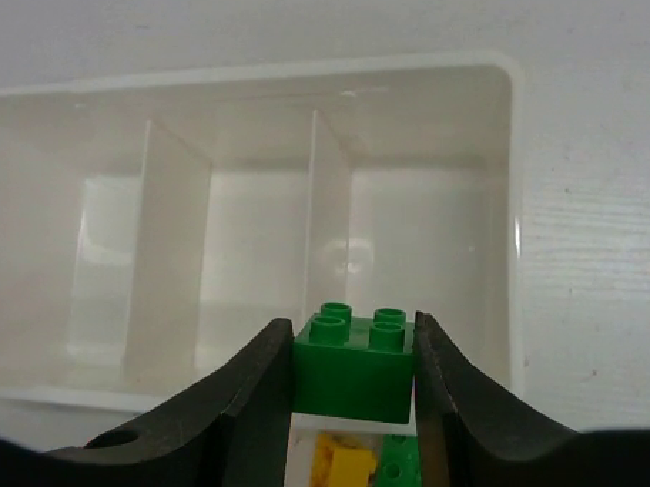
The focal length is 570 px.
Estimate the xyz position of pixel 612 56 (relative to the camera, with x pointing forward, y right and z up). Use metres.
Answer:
(0.285, 0.151, 0.099)

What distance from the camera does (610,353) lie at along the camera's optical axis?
0.261m

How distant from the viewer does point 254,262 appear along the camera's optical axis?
12.69 inches

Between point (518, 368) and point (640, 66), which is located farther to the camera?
point (640, 66)

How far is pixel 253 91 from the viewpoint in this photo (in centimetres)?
24.9

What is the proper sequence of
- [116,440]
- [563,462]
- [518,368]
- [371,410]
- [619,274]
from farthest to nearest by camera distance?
[619,274] > [518,368] > [371,410] > [116,440] > [563,462]

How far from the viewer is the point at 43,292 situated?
34.1 cm

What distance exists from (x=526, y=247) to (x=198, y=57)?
232 millimetres

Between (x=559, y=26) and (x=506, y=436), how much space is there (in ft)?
0.944

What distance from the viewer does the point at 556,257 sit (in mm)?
277

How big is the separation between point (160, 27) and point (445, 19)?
185 mm

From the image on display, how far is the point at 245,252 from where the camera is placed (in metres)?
0.325

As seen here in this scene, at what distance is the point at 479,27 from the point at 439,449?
28.6 cm

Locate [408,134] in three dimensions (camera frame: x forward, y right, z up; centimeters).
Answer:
(27.3, 4.1, 5.3)

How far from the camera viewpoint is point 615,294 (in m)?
0.265

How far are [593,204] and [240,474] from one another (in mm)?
249

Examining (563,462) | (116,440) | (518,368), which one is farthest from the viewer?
(518,368)

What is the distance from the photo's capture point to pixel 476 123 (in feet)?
0.821

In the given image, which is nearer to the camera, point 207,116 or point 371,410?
point 371,410

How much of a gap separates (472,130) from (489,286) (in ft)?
0.260

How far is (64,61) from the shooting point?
39.6 centimetres

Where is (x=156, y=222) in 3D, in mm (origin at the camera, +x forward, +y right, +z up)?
(286, -83, 10)

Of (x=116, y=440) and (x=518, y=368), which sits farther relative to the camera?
(x=518, y=368)
